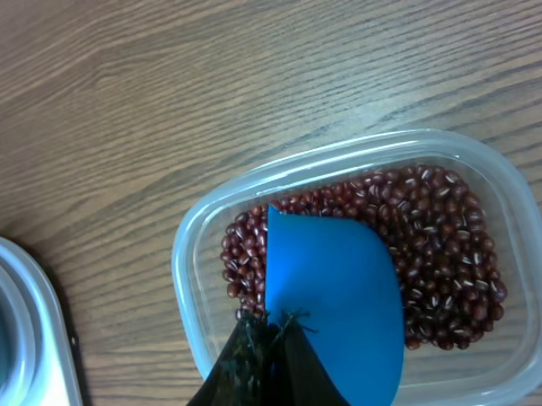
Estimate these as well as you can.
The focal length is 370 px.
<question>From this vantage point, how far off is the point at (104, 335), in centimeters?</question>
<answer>28.6 centimeters.</answer>
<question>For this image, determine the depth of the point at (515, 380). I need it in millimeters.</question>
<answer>139 millimeters.</answer>
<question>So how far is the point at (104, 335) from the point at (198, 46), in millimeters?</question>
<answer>227 millimeters.</answer>
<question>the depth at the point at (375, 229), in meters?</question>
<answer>0.188 meters.</answer>
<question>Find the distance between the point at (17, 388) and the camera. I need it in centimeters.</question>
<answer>26.5 centimeters.</answer>
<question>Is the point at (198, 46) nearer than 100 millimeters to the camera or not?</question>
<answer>No.</answer>
